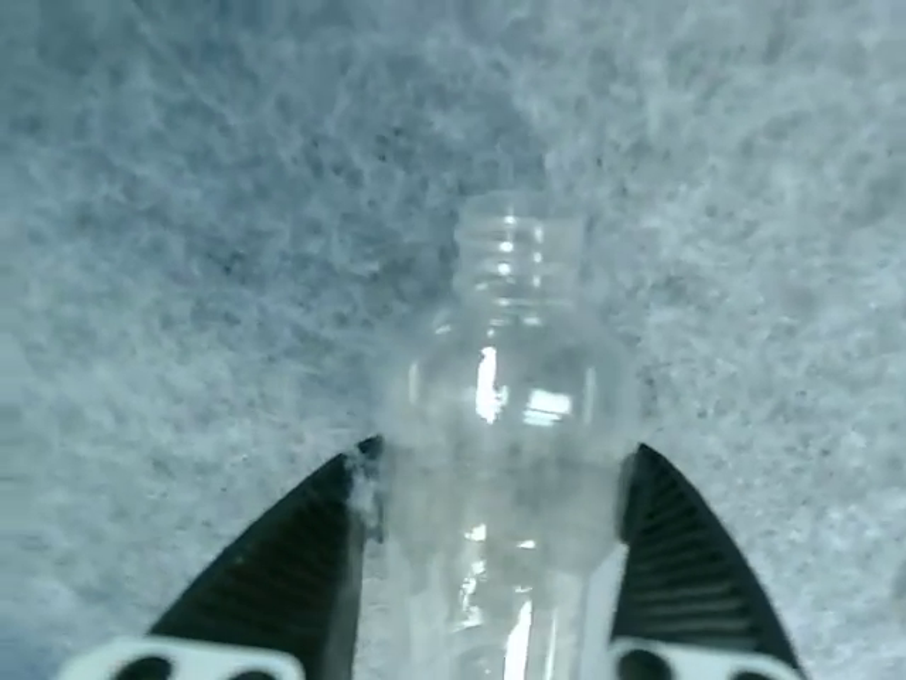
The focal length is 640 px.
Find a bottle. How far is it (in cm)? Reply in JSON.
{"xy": [507, 418], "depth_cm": 11.7}
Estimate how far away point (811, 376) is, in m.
0.118
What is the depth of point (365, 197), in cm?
10.8
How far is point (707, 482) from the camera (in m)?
0.131
